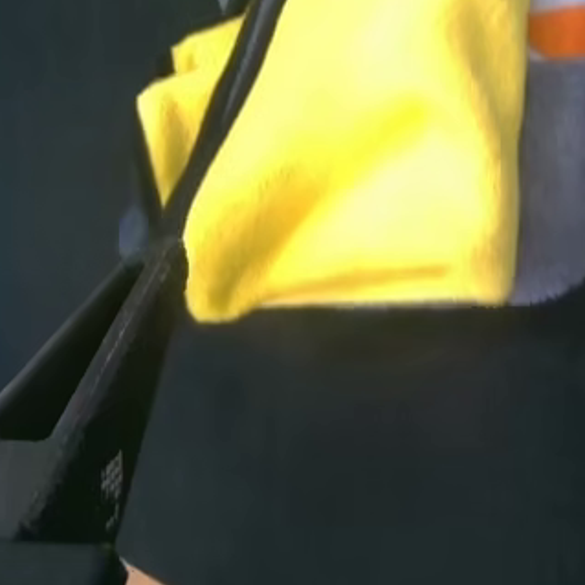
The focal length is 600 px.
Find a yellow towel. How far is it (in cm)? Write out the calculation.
Location: (354, 156)
Endpoints: (226, 138), (518, 138)
Apparent size = 518 - 226 = 292 px
Real size ≈ 10.3 cm
Distance from the camera = focal length * real size / apparent size = 600 * 10.3 / 292 = 21.2 cm
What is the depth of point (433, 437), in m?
0.284
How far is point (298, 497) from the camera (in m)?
0.319
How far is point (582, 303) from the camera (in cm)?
25.3
